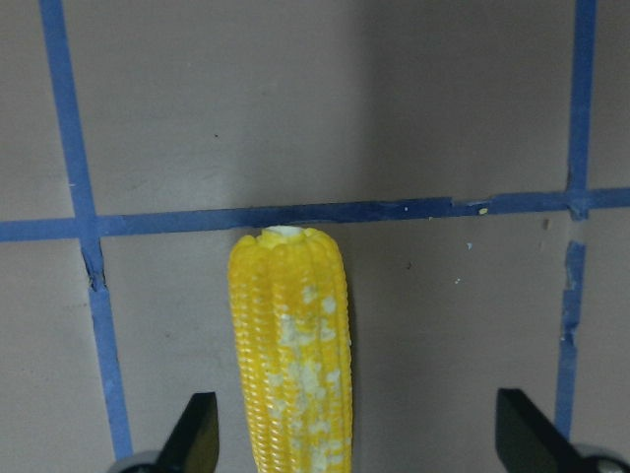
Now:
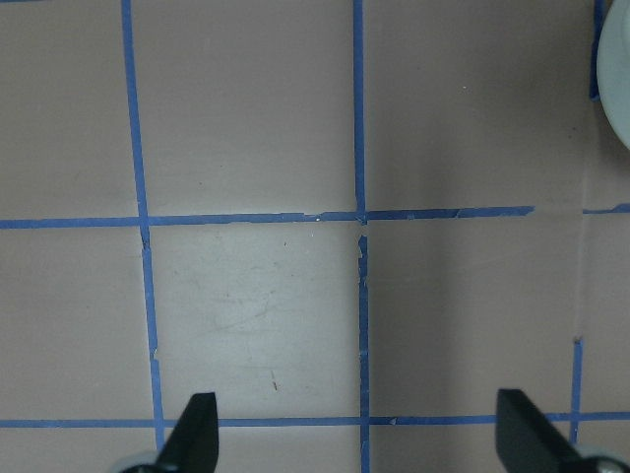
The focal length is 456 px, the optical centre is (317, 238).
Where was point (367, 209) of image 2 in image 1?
[594, 185]
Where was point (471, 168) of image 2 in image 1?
out of view
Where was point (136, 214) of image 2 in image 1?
[70, 212]
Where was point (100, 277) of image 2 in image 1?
[1, 352]
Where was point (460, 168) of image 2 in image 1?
out of view
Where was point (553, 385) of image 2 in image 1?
out of view
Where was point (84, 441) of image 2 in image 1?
out of view
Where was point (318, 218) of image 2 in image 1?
[485, 208]
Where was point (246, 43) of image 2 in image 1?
out of view
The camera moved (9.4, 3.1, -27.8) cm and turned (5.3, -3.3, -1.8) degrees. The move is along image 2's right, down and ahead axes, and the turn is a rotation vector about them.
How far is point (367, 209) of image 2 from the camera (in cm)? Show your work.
In image 1: (594, 185)
Lens distortion: small
With the camera's turn undone = (594, 185) rotated by (-5.3, 3.3, 1.8) degrees = (631, 236)
Disparity in x = 631 − 367 = 264 px
Pixels from centre = 631 − 317 = 314 px
Depth = (focal length × move right − pixels from centre × move ahead) / disparity = (456 × 9.4 − 314 × (-27.8)) / 264 = (4286.4 − (-8729.2)) / 264 = 13015.6 / 264 = 49.3 cm
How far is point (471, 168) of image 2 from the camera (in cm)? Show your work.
In image 1: out of view, so can't triangulate
Depth by eye ≈ 48.4 cm
